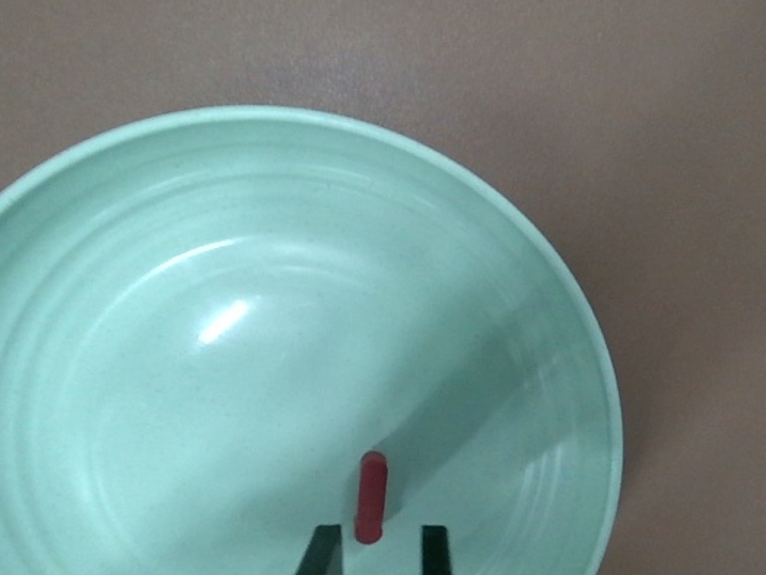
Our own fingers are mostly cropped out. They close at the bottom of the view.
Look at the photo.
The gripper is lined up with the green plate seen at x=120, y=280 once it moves 7 centimeters left and 8 centimeters up.
